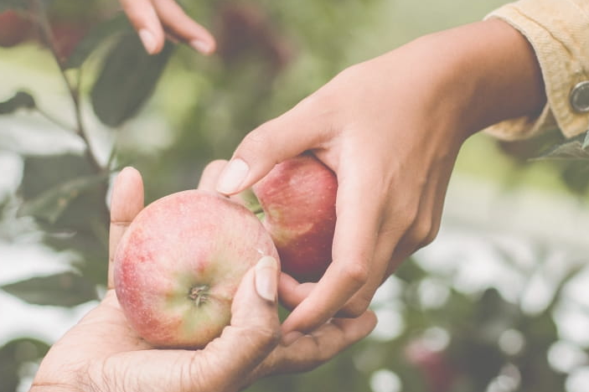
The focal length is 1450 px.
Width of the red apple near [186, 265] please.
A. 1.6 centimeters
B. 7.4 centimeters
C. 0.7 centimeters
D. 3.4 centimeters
B.

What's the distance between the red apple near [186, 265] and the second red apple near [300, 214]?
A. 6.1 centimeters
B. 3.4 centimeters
A.

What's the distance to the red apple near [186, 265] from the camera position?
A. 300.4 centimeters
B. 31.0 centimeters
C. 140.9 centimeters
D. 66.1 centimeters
D.

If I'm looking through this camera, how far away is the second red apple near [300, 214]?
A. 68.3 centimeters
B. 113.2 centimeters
A.

